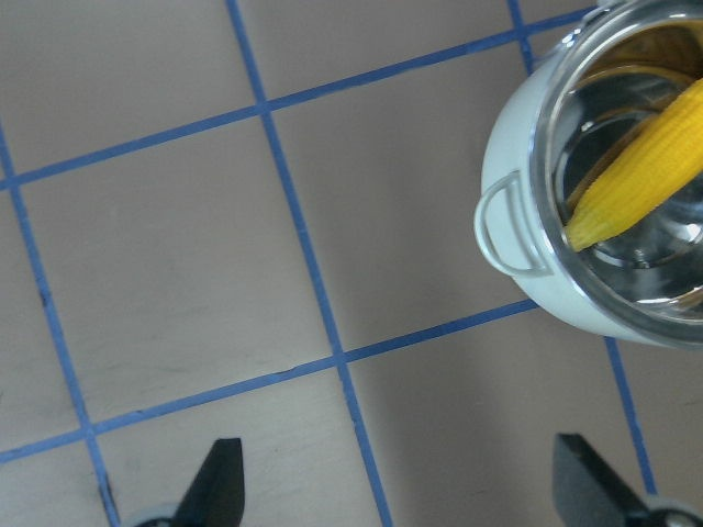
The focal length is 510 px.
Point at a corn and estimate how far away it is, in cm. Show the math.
Pixel: (662, 159)
Edges: (624, 149), (668, 197)
Size in the image = √((668 - 624)² + (197 - 149)²) = 65 px
True size ≈ 4.7 cm
Depth = focal length × true size / size in the image = 510 × 4.7 / 65 = 36.9 cm
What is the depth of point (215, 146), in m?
0.46
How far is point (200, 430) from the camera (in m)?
0.46
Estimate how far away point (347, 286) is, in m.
0.46
